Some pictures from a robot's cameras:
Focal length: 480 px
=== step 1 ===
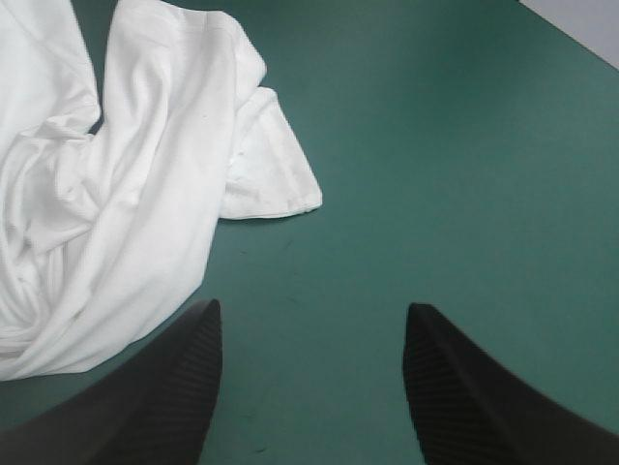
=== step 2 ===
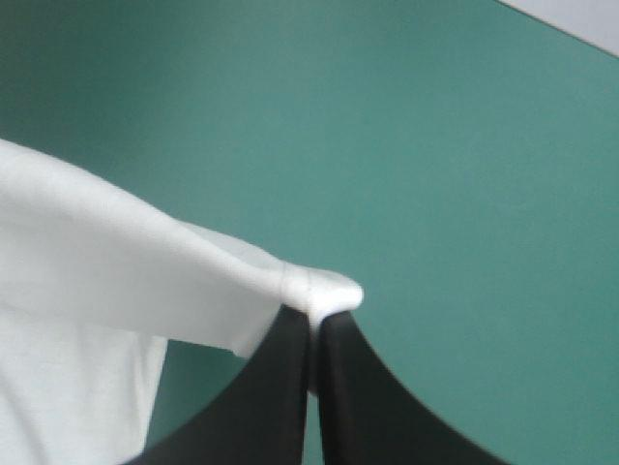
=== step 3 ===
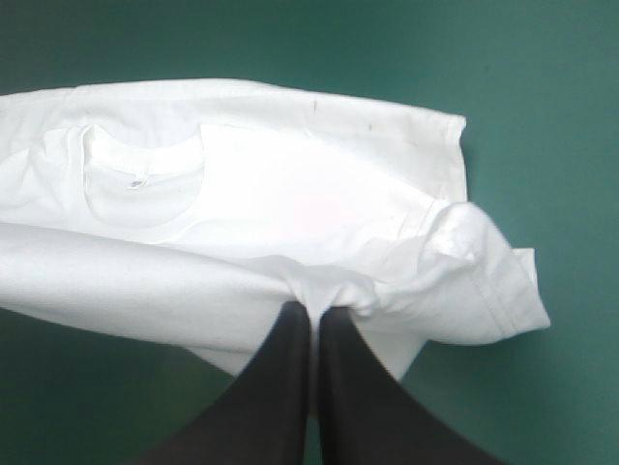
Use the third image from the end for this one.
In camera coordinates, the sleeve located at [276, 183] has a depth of 15.6 inches.
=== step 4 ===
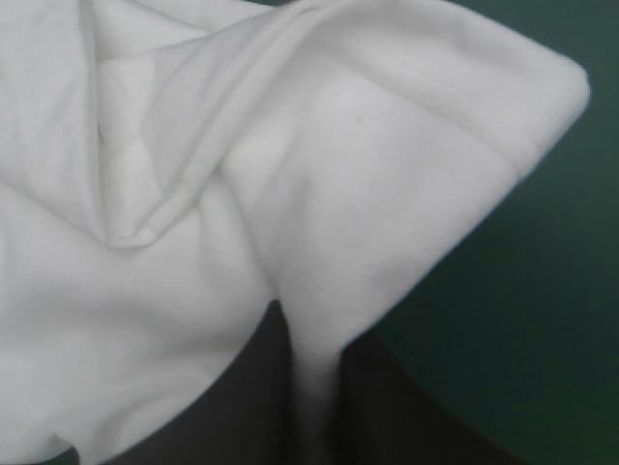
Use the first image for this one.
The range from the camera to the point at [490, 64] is 20.2 inches.
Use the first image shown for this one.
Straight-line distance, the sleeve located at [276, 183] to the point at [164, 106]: 4.1 inches.
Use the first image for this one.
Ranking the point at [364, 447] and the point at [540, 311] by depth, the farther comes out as the point at [540, 311].
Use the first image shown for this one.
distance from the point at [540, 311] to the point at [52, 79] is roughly 17.7 inches
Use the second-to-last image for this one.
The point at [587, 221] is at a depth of 11.2 inches.
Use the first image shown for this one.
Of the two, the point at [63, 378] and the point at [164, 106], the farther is the point at [164, 106].
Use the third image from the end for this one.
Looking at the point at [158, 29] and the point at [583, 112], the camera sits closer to the point at [158, 29].
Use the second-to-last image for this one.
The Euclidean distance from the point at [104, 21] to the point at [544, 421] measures 20.4 inches.
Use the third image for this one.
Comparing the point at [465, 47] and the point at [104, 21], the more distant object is the point at [104, 21].
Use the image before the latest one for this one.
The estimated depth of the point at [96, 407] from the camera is 14.5 inches.
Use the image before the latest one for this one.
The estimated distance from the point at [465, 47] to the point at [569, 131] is 3.7 inches.
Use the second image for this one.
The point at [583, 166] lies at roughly 13.2 inches from the camera.
